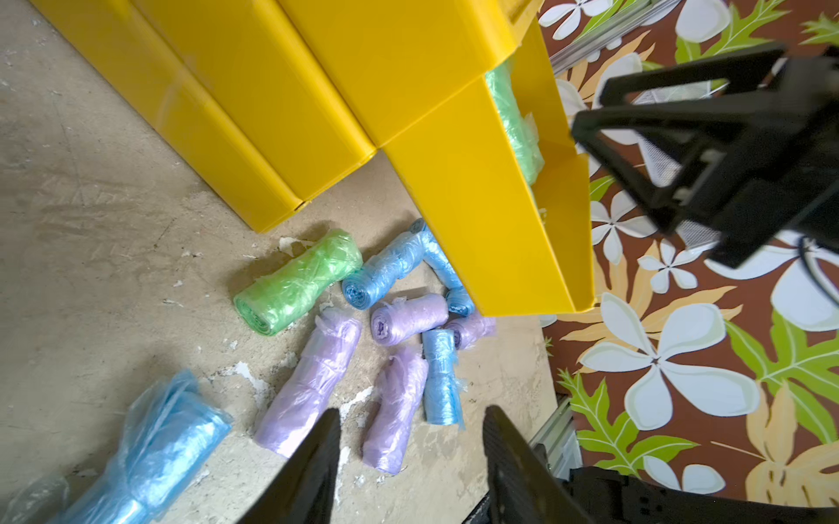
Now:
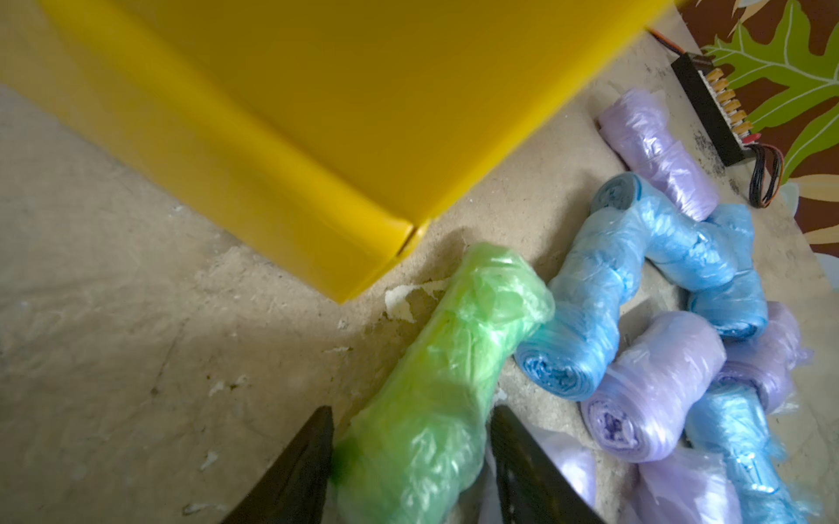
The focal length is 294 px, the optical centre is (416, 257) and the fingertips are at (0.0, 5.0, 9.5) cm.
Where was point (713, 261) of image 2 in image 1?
[455, 272]
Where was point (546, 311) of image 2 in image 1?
[358, 263]
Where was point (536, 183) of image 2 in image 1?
[378, 209]
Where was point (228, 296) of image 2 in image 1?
[198, 214]
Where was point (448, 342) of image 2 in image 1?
[308, 261]
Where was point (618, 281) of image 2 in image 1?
[399, 264]
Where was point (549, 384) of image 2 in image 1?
[355, 302]
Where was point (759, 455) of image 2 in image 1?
[446, 358]
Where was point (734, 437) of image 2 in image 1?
[438, 349]
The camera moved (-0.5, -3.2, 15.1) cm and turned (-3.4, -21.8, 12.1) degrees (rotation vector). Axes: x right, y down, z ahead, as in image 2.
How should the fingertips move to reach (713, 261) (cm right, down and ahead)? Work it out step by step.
Match in image 1: (455, 272)
Lens distortion: small
Without the rotation = (455, 272) rotated by (3.4, 21.8, -12.1) degrees = (581, 233)
Parallax in x = 581 - 713 = -132 px
Pixels from centre = 581 - 416 = 165 px
Depth = (focal length * move right - pixels from centre * move ahead) / parallax = (294 * (-0.5) - 165 * 15.1) / (-132) = (-147 - 2491.5) / (-132) = -2638.5 / (-132) = 20.0 cm
Right of the camera = (x - centre x) * depth / focal length = (713 - 416) * 20.0 / 294 = 20.2 cm
Down from the camera = (y - centre y) * depth / focal length = (261 - 257) * 20.0 / 294 = 0.3 cm
Offset = (right, down, depth) - fingertips = (20.2, 0.3, 20.0) - (0.0, 5.0, 9.5) = (20.2, -4.7, 10.5) cm
If I closed now, would that point be between the fingertips? no
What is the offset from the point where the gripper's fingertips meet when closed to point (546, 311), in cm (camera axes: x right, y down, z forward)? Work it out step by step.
Match in image 1: (358, 263)
Lens distortion: small
Without the rotation = (358, 263) rotated by (3.4, 21.8, -12.1) degrees = (471, 246)
Parallax in x = 471 - 546 = -75 px
Pixels from centre = 471 - 416 = 55 px
Depth = (focal length * move right - pixels from centre * move ahead) / parallax = (294 * (-0.5) - 55 * 15.1) / (-75) = (-147 - 830.5) / (-75) = -977.5 / (-75) = 13.0 cm
Right of the camera: about 5.7 cm
Down from the camera: about 2.2 cm
Offset = (right, down, depth) - fingertips = (5.7, 2.2, 13.0) - (0.0, 5.0, 9.5) = (5.7, -2.8, 3.5) cm
If I closed now, would that point be between the fingertips? no
